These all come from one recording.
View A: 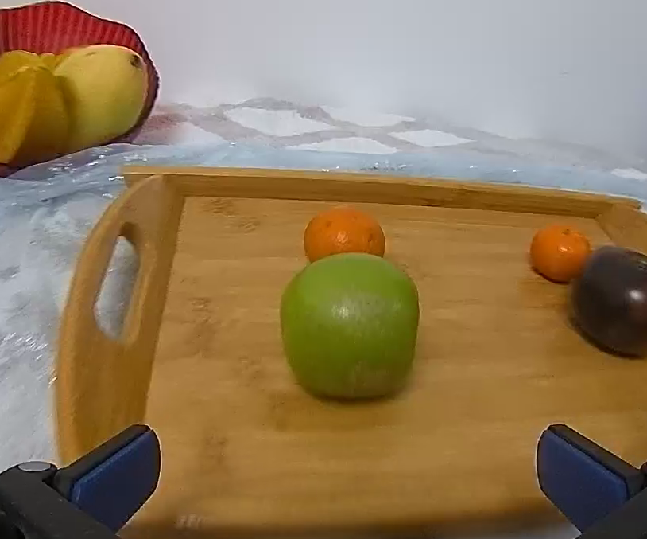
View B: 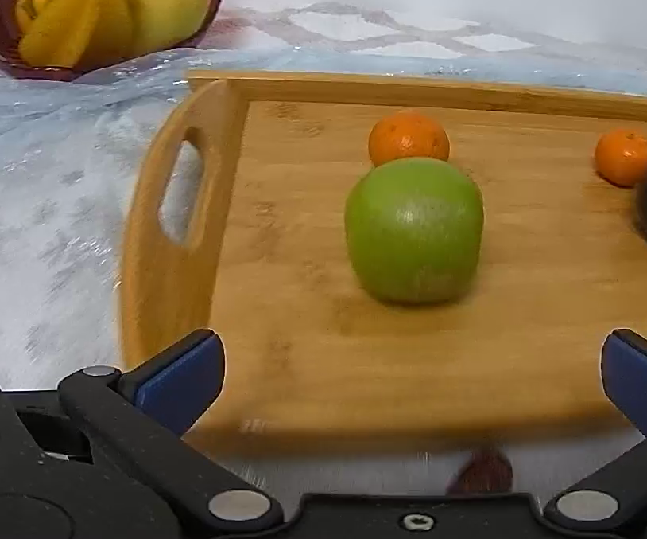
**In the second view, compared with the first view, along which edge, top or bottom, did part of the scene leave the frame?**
top

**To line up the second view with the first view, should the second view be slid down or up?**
down

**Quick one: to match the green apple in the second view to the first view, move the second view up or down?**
down

